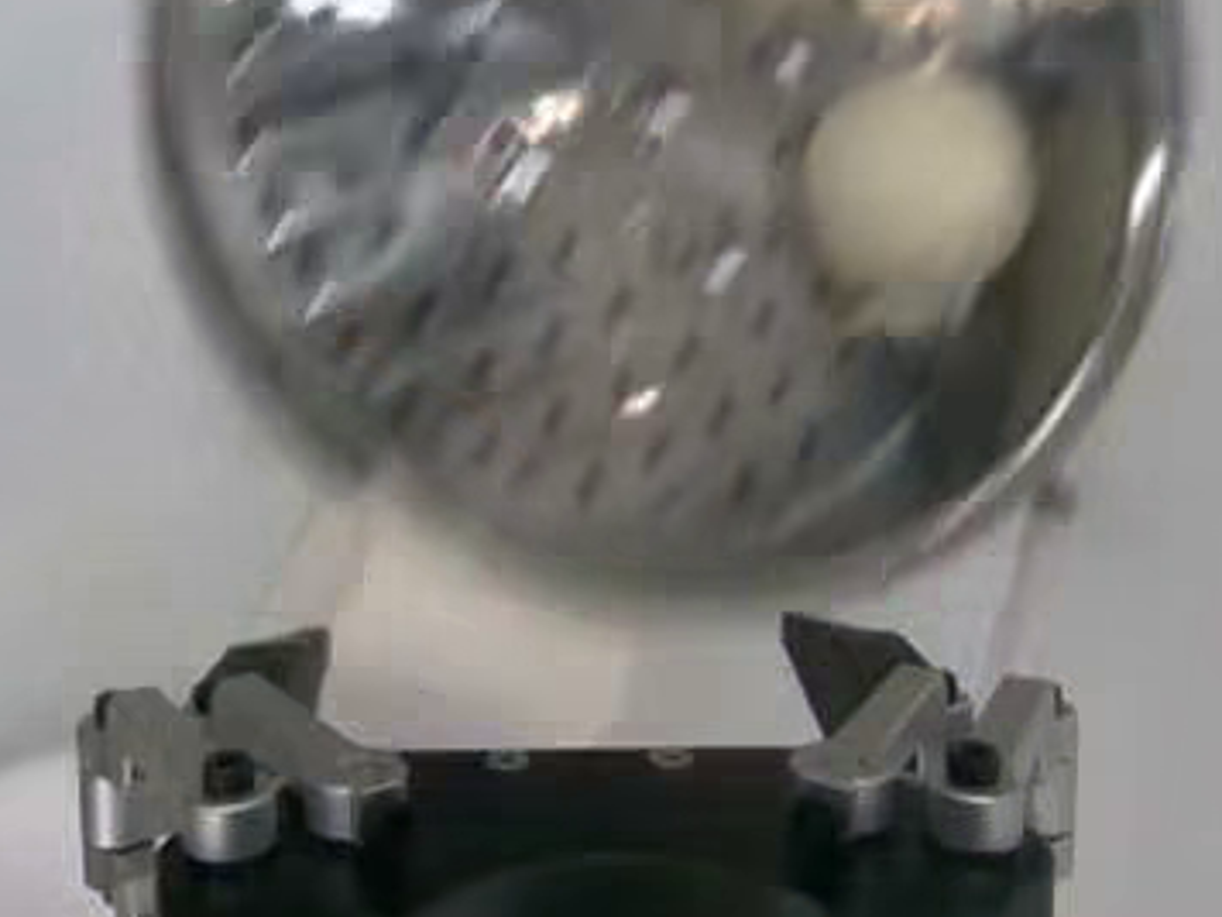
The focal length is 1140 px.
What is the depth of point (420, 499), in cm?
27.7
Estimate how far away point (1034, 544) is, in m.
0.559
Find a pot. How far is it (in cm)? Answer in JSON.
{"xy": [605, 382], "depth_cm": 34.9}
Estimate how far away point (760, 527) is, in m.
0.356
